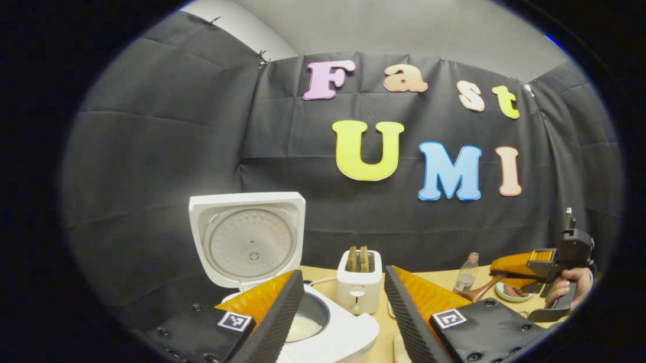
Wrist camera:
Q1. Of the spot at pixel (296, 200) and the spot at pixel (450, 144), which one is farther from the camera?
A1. the spot at pixel (450, 144)

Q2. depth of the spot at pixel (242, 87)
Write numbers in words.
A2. ninety-four centimetres

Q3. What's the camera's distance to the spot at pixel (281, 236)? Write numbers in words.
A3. forty-two centimetres

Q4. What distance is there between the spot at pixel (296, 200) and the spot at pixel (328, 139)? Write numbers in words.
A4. sixty centimetres

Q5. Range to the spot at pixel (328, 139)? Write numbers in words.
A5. ninety-two centimetres

